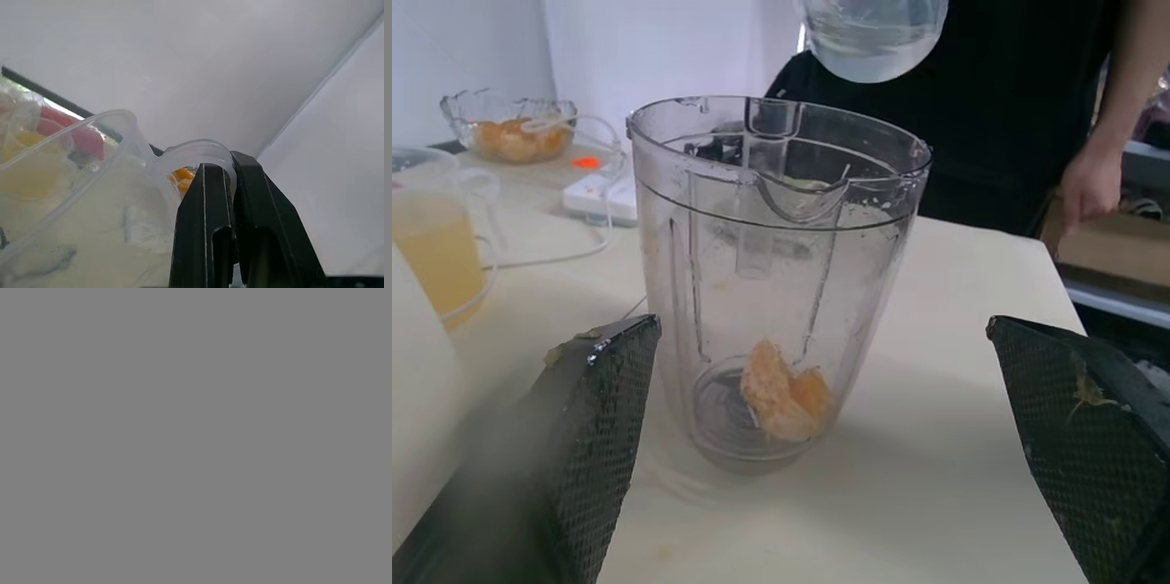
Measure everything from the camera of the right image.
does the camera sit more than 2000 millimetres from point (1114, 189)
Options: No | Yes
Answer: No
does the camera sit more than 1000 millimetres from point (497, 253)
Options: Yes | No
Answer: No
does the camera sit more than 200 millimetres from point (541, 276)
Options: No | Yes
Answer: Yes
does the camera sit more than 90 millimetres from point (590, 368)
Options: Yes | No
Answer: No
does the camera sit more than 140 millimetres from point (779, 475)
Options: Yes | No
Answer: Yes
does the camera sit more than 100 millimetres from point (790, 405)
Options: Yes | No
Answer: Yes
